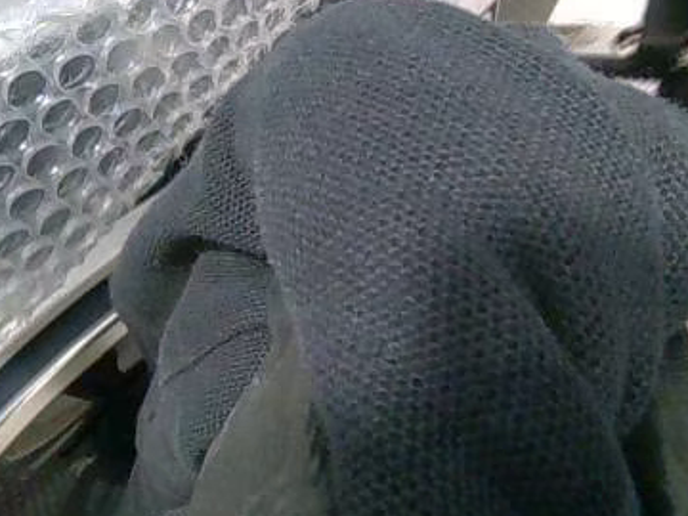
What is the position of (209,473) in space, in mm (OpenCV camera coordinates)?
(-12, 19, 72)

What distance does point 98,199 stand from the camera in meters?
0.182

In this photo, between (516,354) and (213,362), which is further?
(213,362)

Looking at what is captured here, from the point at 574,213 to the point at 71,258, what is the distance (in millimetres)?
155

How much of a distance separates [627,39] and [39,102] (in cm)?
11.5

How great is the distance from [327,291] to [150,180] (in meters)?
0.135

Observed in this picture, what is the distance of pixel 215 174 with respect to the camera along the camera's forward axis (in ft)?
0.366

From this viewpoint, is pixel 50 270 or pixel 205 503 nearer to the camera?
pixel 205 503

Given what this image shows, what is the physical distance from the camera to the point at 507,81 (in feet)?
0.206

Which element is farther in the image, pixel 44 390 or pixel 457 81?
pixel 44 390

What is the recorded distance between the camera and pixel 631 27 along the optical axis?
5.86 inches

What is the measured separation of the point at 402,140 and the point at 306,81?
14 mm

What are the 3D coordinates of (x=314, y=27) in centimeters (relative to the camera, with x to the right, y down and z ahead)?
(-0.3, -2.3, 7.5)

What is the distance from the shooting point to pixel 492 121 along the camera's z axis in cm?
6.0

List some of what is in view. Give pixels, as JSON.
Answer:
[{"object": "dark mesh garment", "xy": [486, 184]}]

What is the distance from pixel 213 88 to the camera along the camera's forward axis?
186 millimetres

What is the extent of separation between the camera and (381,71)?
0.213 ft

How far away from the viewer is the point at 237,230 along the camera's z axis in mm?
111
